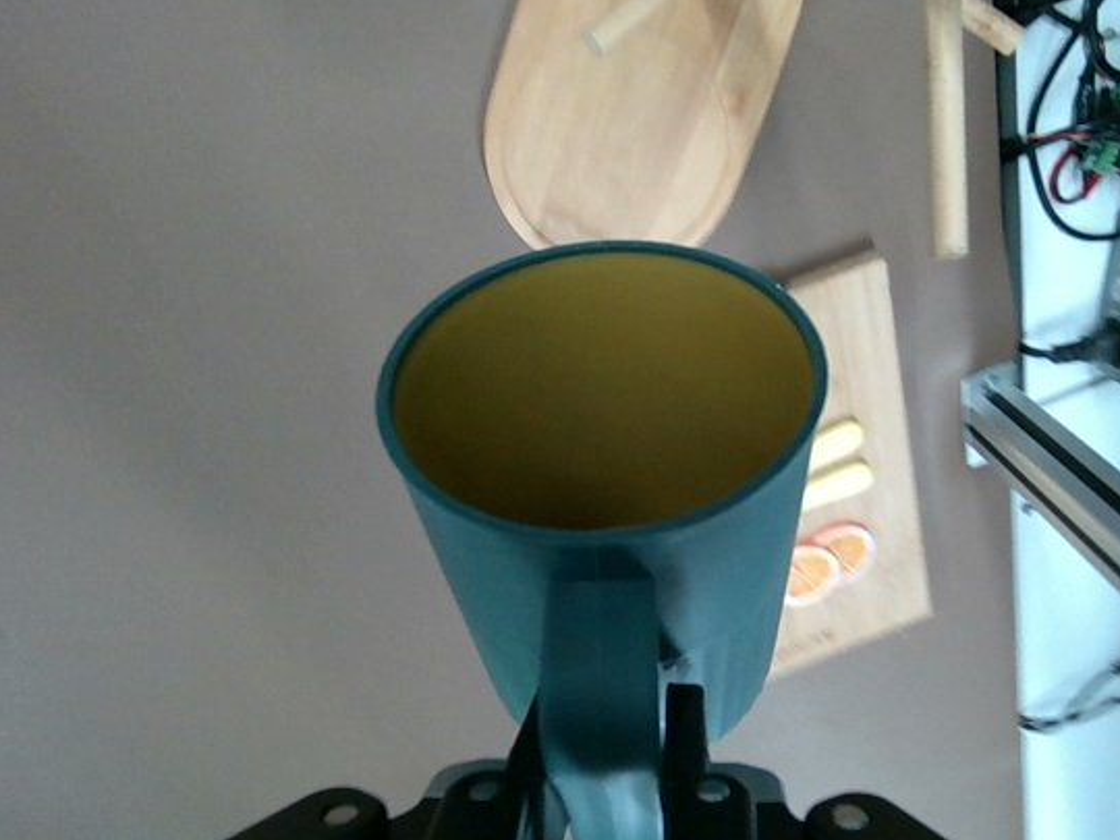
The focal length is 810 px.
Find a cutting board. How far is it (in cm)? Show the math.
Position in the image: (623, 137)
Edges: (490, 98), (770, 98)
Span in the image = 770 - 490 = 280 px
Physical span ≈ 14.5 cm
Distance = focal length · physical span / span in the image = 810 · 14.5 / 280 = 41.9 cm
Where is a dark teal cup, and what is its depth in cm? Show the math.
Position in the image: (600, 407)
Edges: (539, 253), (746, 713)
Span in the image = √((746 - 539)² + (713 - 253)²) = 504 px
Physical span ≈ 11.2 cm
Distance = focal length · physical span / span in the image = 810 · 11.2 / 504 = 18.0 cm
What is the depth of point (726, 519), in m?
0.127
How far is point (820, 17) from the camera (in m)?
0.418
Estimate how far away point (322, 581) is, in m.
0.530
